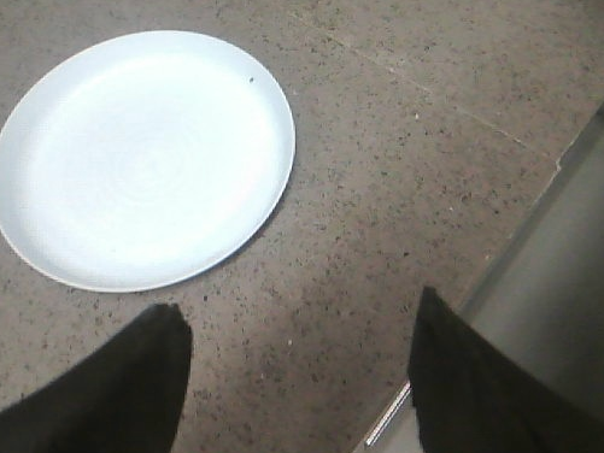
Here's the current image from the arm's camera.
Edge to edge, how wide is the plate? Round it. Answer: 18 cm.
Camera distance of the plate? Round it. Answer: 37 cm.
